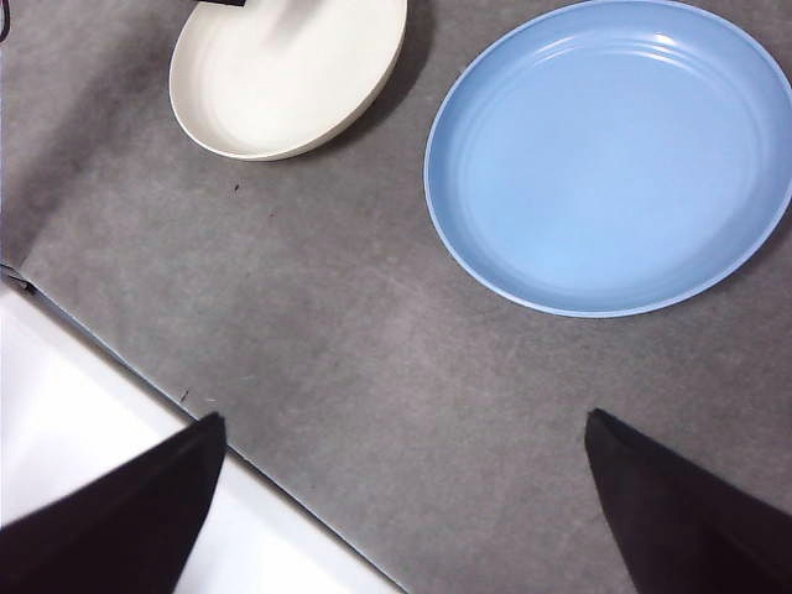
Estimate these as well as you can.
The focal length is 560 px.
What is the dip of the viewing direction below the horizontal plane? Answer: 64 degrees
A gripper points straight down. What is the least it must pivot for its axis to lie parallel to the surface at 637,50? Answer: 89 degrees
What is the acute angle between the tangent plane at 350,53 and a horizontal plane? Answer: 4 degrees
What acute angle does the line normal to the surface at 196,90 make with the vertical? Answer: 34 degrees
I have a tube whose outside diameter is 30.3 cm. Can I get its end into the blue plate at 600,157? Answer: no
